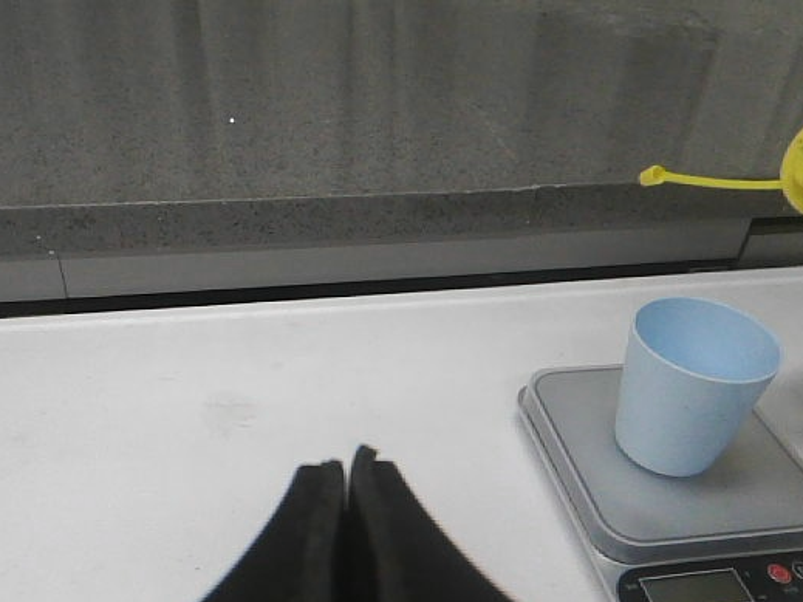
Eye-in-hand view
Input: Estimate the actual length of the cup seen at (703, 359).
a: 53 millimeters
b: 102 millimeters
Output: b
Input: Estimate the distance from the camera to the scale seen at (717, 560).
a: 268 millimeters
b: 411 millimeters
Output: b
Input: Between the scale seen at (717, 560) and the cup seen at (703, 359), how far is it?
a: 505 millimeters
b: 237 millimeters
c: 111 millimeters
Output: c
